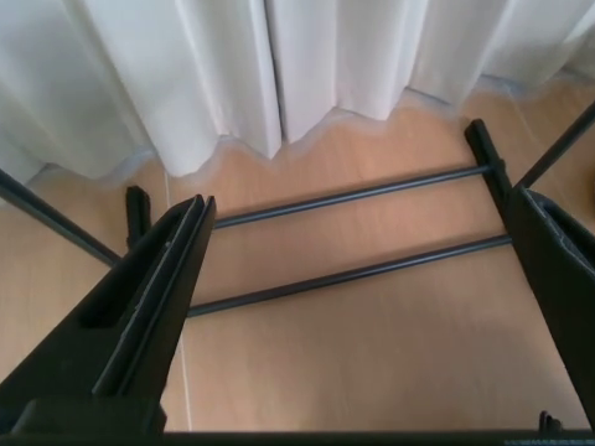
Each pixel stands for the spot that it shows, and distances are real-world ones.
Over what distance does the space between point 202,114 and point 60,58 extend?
24.1 centimetres

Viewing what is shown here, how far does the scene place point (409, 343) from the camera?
731mm

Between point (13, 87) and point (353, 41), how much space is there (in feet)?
1.778

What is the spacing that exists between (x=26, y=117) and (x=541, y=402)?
1.004 metres

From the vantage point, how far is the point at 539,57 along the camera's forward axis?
0.838 metres

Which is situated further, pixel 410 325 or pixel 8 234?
pixel 8 234

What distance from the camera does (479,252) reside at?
794 millimetres

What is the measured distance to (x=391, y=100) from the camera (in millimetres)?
821

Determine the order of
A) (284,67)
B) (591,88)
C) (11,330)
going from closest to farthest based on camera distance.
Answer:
(284,67)
(11,330)
(591,88)

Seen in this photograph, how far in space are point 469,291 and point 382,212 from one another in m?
0.234

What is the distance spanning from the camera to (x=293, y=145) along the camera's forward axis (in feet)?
3.036

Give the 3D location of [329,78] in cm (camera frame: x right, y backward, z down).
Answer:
(6.2, -79.4, -28.4)

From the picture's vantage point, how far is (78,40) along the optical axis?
0.611 metres

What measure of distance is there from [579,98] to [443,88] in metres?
0.385

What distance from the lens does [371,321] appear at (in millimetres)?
753

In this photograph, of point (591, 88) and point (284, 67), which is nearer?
point (284, 67)

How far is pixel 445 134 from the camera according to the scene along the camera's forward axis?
3.006 ft

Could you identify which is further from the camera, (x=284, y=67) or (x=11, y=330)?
(x=11, y=330)

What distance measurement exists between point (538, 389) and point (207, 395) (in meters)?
0.584

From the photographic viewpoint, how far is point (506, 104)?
0.947 meters

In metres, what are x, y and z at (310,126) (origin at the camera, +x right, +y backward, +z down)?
(0.028, -0.880, -0.208)

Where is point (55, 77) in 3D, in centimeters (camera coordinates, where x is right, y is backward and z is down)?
(-37.2, -65.0, -22.4)

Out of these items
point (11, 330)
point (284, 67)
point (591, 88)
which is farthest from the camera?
point (591, 88)
